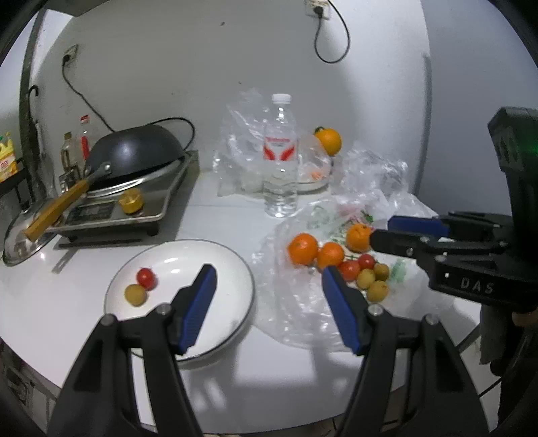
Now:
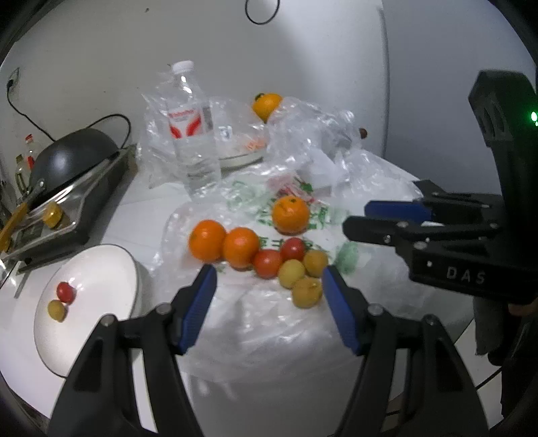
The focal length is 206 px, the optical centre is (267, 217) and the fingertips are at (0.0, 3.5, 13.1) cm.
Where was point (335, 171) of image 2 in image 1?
[389, 208]
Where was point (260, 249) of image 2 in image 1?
[344, 260]
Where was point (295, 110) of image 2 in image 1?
[364, 154]
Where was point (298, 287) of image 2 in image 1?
[373, 288]
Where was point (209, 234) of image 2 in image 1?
[308, 245]
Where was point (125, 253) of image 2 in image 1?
[229, 251]
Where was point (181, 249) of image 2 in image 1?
[274, 254]
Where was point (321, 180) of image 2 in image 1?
[380, 214]
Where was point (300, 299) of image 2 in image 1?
[374, 296]
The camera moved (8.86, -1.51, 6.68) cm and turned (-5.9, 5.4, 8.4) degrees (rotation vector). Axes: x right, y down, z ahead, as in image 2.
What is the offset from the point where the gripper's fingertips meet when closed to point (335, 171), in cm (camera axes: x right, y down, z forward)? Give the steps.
Same point in image 1: (389, 208)
Lens distortion: too large to triangulate
Estimated depth ≈ 27.6 cm
Right of the camera ≈ 9.7 cm
Down from the camera ≈ -6.5 cm
From the fingertips = (right, down, depth) - fingertips = (9.7, -6.5, 27.6) - (0.0, 3.5, 13.1) = (9.7, -10.0, 14.5) cm
Between the fingers? no
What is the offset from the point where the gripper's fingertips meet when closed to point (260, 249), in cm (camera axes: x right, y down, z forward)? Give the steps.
Same point in image 1: (344, 260)
Lens distortion: too large to triangulate
Estimated depth ≈ 19.9 cm
Right of the camera = (x - centre x) × depth / focal length = (260 - 267) × 19.9 / 206 = -0.7 cm
Down from the camera = (y - centre y) × depth / focal length = (249 - 217) × 19.9 / 206 = 3.1 cm
From the fingertips = (right, down, depth) - fingertips = (-0.7, 3.1, 19.9) - (0.0, 3.5, 13.1) = (-0.7, -0.4, 6.8) cm
Between the fingers? no
